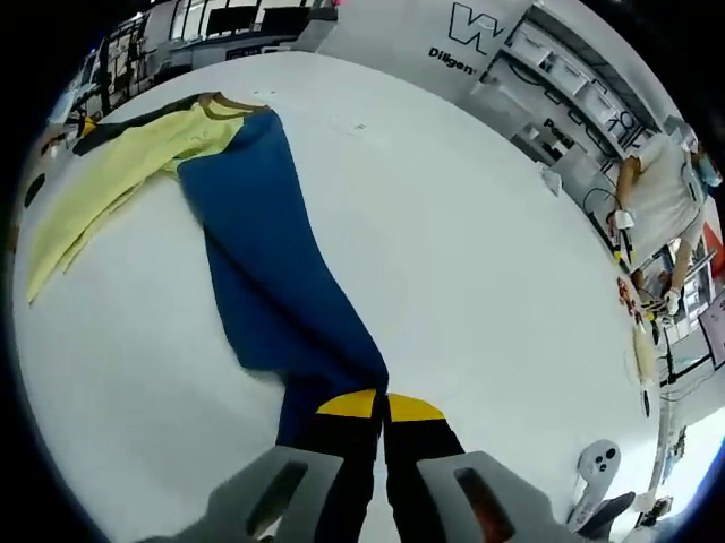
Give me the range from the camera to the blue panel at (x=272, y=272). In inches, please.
5.4
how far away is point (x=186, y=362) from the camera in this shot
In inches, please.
4.2
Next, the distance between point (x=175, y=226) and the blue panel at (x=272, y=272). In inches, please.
4.3
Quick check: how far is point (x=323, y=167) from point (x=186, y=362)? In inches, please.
8.4
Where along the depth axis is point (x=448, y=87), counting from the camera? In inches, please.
65.0
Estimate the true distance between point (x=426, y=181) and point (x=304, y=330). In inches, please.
9.1
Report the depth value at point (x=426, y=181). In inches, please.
10.7
